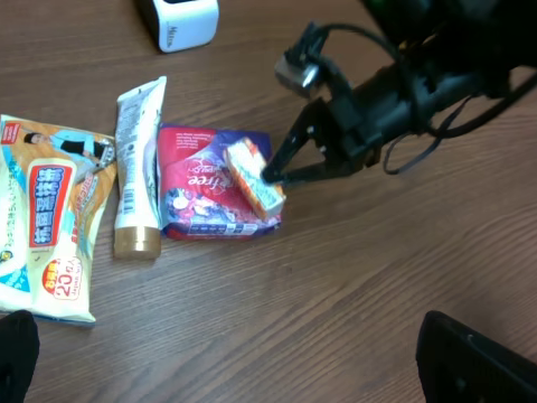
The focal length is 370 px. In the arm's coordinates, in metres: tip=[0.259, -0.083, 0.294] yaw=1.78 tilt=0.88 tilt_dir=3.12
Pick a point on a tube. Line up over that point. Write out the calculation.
Tube: pixel (137, 236)
Where the gripper would land: (138, 346)
Offset right in the image ≈ -0.015 m
Offset up in the image ≈ 0.100 m
Image right, in the arm's axes = (cos(yaw), sin(yaw)) = (cos(1.78), sin(1.78)) = (-0.208, 0.978)
Image up, in the arm's axes = (-sin(yaw), cos(yaw)) = (-0.978, -0.208)
Move = offset right · image right + offset up · image up = -0.015 · (-0.208, 0.978) + 0.100 · (-0.978, -0.208) = (-0.095, -0.035) m
Target = tip + move = (0.259, -0.083) + (-0.095, -0.035) = (0.164, -0.118) m
Distance to move = √((-0.095)² + (-0.035)²) = 0.101 m
Lined up before moving (within 0.02 m)? 0.101 ≥ 0.02, so no
